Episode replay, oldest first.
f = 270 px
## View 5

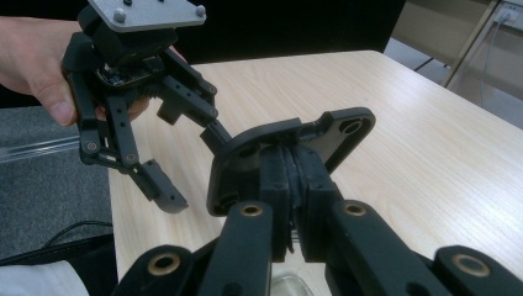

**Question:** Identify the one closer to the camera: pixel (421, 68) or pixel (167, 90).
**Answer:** Pixel (167, 90)

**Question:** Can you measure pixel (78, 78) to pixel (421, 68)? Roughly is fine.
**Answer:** 85 inches

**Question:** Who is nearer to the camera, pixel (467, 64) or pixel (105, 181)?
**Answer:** Pixel (105, 181)

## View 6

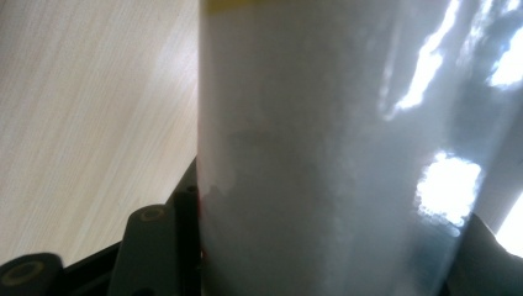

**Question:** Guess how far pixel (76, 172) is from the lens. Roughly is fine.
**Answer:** 8 inches

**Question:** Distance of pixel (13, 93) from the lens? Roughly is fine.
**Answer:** 6 inches

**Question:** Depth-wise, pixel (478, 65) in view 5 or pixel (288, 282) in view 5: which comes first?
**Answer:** Pixel (288, 282) in view 5

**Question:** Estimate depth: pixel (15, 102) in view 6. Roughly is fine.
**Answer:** 6 inches

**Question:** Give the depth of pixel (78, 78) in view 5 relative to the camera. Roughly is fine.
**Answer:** 7 inches

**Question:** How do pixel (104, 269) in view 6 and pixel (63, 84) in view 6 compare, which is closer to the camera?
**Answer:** Pixel (104, 269) in view 6

